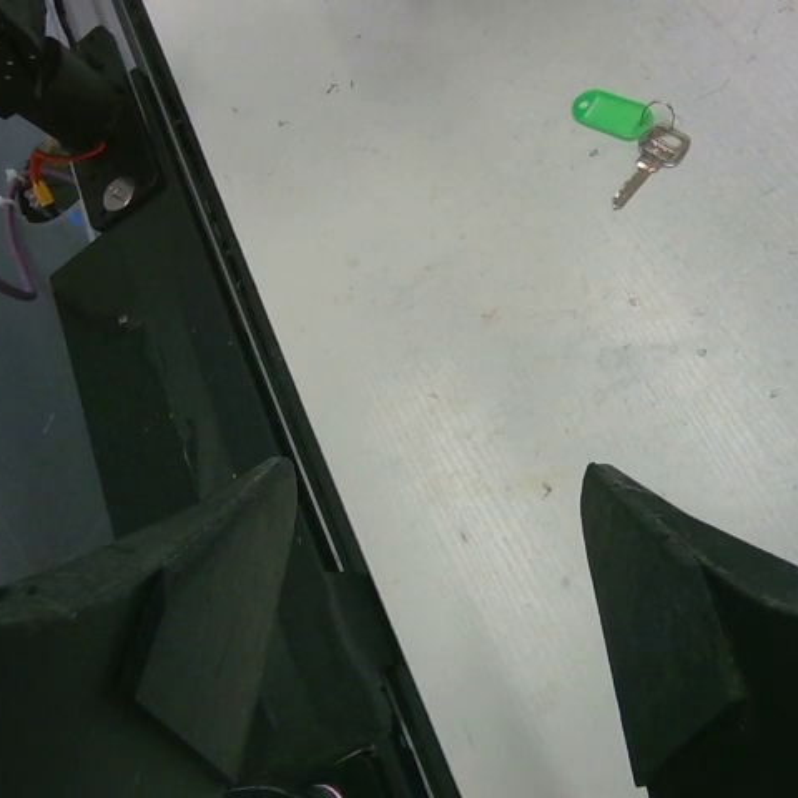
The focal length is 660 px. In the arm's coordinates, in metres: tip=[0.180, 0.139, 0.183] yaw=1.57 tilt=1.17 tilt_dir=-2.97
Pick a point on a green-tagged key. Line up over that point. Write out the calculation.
Green-tagged key: pixel (604, 112)
Where the gripper would land: (581, 532)
Error right in the picture ≈ 0.025 m
Error up in the picture ≈ 0.233 m
Picture right, in the arm's axes = (cos(yaw), sin(yaw)) = (cos(1.57), sin(1.57)) = (0.001, 1.000)
Picture up, in the arm's axes = (-sin(yaw), cos(yaw)) = (-1.000, 0.001)
Move = error right × picture right + error up × picture up = 0.025 × (0.001, 1.000) + 0.233 × (-1.000, 0.001) = (-0.233, 0.025) m
Goal = tip + move = (0.180, 0.139) + (-0.233, 0.025) = (-0.053, 0.164) m
Distance to move = √((-0.233)² + 0.025²) = 0.234 m
Already lined up (within 0.02 m)? 0.234 ≥ 0.02, so no
